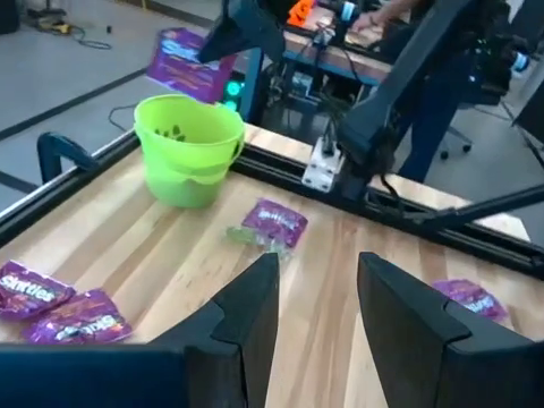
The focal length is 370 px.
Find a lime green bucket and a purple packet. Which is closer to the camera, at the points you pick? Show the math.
Lime green bucket: pixel (189, 130), depth: about 58.3 cm
Purple packet: pixel (20, 294), depth: about 36.2 cm
Depths: 36.2 < 58.3
Closer to the camera: purple packet
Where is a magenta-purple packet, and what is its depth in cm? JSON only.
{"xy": [459, 289], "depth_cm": 51.7}
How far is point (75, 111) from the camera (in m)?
2.31
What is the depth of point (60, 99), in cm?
237.9
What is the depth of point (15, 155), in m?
1.83
